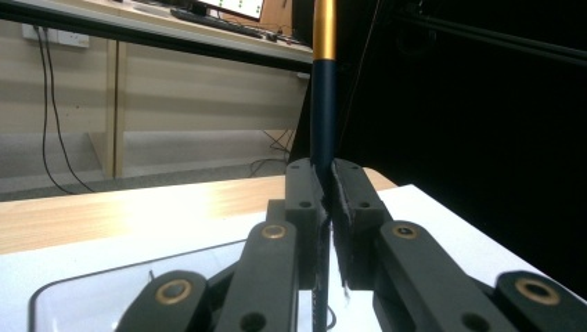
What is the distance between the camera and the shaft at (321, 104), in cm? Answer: 10.9 cm
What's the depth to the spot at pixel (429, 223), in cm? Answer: 47.1 cm
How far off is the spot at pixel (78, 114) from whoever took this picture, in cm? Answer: 115.7 cm
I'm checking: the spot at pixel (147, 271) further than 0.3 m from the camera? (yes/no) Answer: No
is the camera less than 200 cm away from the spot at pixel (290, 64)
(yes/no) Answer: Yes
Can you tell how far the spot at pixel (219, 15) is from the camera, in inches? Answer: 67.8 in
